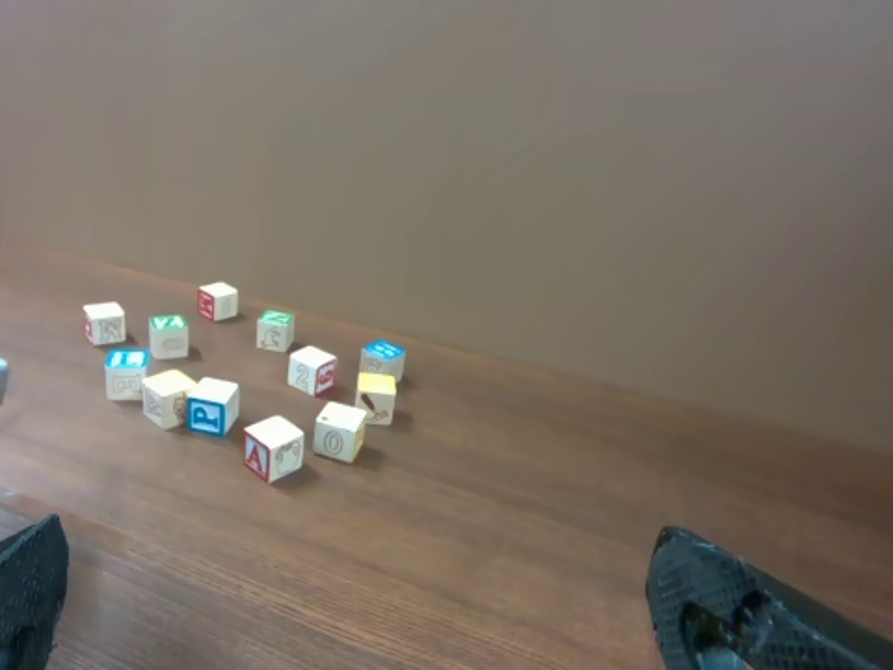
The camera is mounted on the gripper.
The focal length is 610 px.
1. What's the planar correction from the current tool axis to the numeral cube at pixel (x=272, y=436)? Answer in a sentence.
The gripper should go 59 millimetres left and 158 millimetres down.
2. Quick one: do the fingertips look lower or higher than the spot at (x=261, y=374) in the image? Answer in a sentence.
In the image, the fingertips appear lower than the spot at (x=261, y=374).
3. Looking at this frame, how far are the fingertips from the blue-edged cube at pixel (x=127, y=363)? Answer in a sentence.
It's 414 millimetres.
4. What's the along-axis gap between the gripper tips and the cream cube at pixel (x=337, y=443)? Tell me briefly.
Roughly 285 millimetres.
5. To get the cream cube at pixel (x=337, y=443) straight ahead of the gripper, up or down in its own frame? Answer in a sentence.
In the gripper's frame, pointing straight at the cream cube at pixel (x=337, y=443) requires the gripper to move down.
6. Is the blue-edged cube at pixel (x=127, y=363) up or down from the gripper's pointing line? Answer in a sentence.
Move the gripper down.
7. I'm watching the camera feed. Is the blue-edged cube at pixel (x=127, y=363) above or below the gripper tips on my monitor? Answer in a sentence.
The blue-edged cube at pixel (x=127, y=363) appears above the gripper tips in the photo.
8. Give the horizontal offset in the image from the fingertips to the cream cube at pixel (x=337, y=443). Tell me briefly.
17 millimetres left.
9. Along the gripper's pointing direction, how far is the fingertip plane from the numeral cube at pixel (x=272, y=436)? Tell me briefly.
264 millimetres in the pointing direction.
